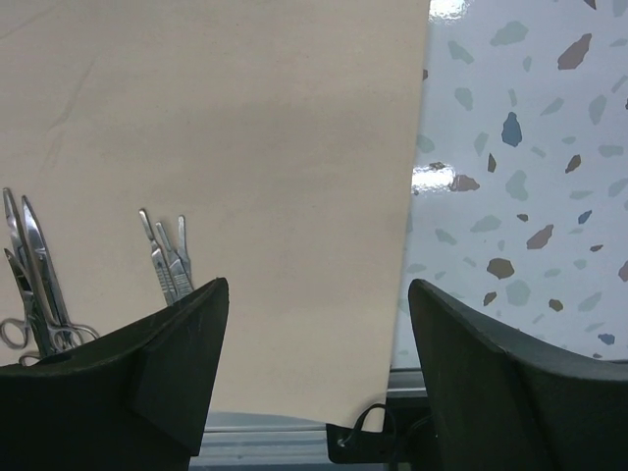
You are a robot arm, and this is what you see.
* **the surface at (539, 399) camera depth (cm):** 6.1
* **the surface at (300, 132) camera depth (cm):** 24.5
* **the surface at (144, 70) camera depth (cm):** 23.1
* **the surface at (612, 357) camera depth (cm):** 31.3
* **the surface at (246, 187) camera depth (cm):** 26.0
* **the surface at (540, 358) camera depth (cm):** 7.3
